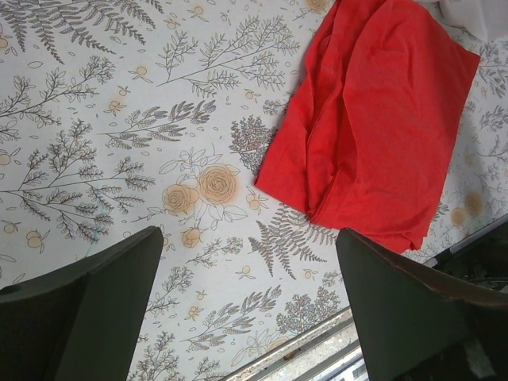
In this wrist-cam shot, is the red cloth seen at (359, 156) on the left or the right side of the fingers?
Hmm, right.
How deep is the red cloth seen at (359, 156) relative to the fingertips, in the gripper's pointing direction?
The red cloth seen at (359, 156): 17.1 cm.
